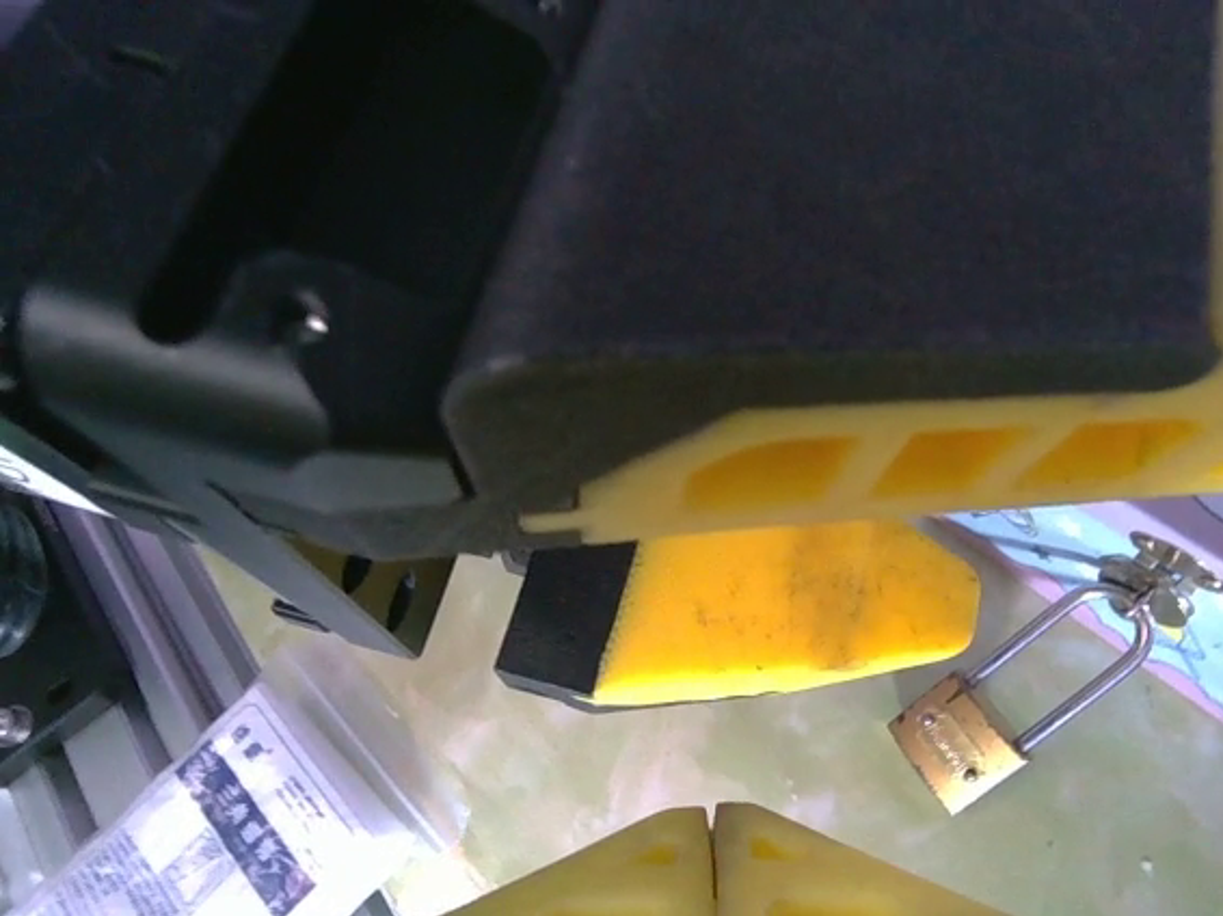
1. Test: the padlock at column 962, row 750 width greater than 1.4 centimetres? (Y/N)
Y.
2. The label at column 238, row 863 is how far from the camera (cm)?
23.2 centimetres.
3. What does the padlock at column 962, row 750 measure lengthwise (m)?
0.089 metres.
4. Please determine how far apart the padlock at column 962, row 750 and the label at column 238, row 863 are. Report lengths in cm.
20.1 centimetres.
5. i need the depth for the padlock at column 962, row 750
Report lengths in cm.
22.4 centimetres.
